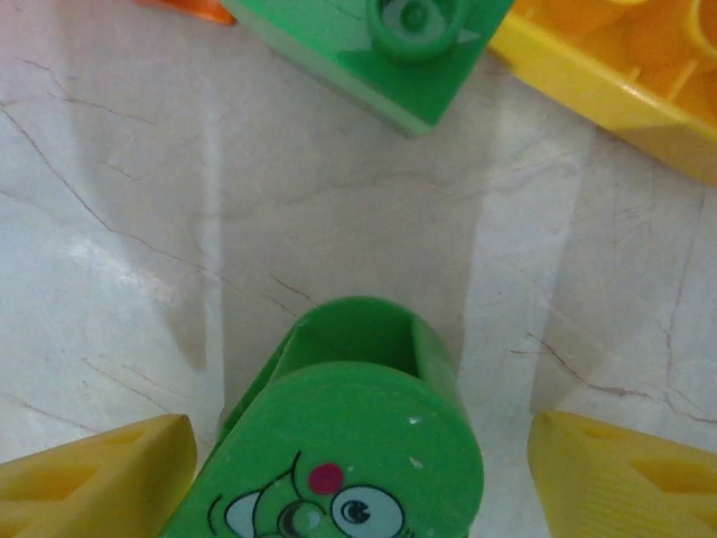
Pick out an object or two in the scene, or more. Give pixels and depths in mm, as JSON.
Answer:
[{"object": "yellow studded brick", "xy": [611, 79], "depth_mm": 58}, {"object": "green studded brick", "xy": [387, 46], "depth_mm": 43}]

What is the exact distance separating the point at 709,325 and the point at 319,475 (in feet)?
0.270

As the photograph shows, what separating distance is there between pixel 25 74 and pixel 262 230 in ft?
0.177

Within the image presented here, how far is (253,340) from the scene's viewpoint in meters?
0.095

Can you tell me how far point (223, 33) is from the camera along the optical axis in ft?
0.262

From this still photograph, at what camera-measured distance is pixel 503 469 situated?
0.324 feet

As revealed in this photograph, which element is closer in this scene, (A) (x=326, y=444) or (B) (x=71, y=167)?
(A) (x=326, y=444)

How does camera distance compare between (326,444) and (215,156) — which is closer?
(326,444)

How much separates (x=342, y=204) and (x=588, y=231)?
48mm

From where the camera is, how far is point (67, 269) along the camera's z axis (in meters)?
0.093

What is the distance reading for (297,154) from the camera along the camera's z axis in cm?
8.4

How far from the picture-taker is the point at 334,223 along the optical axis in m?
0.087

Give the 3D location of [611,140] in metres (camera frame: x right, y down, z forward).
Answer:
(0.047, -0.024, 0.080)

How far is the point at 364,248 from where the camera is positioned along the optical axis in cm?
8.8

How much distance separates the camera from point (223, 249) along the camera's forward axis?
0.090 meters

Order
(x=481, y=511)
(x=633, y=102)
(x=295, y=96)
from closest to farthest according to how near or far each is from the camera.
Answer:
(x=633, y=102), (x=295, y=96), (x=481, y=511)

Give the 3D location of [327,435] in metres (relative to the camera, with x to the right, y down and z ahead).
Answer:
(-0.004, 0.024, 0.063)

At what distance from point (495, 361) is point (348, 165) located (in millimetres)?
51
